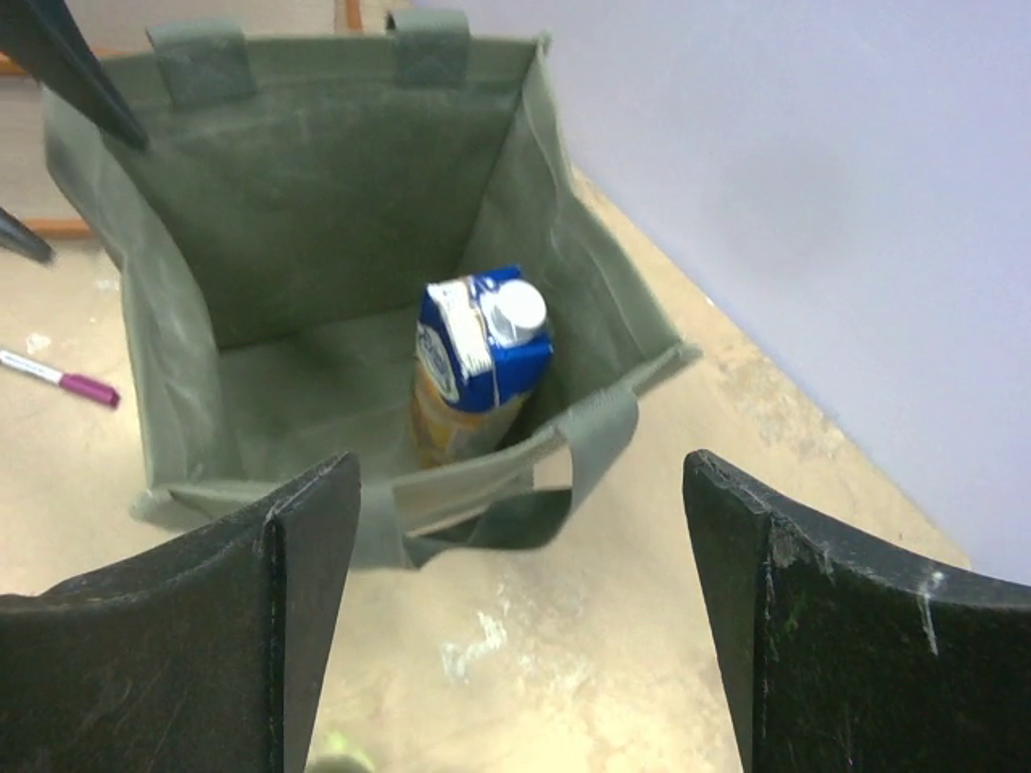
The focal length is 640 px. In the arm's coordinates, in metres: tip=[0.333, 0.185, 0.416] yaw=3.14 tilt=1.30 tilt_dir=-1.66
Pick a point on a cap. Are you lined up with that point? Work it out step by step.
Cap: at (517, 313)
Spot straight below the gripper: (384, 598)
Offset right in the image ~ 0.044 m
Offset up in the image ~ 0.134 m
Image right, in the arm's axes = (cos(yaw), sin(yaw)) = (cos(3.14), sin(3.14)) = (-1.000, 0.002)
Image up, in the arm's axes = (-sin(yaw), cos(yaw)) = (-0.002, -1.000)
Move = offset right * image right + offset up * image up = 0.044 * (-1.000, 0.002) + 0.134 * (-0.002, -1.000) = (-0.044, -0.134) m
New position = tip + move = (0.333, 0.185) + (-0.044, -0.134) = (0.289, 0.051) m
Length of the move = sqrt((-0.044)**2 + (-0.134)**2) = 0.141 m
Lined up (within 0.02 m)? 0.141 >= 0.02, so no
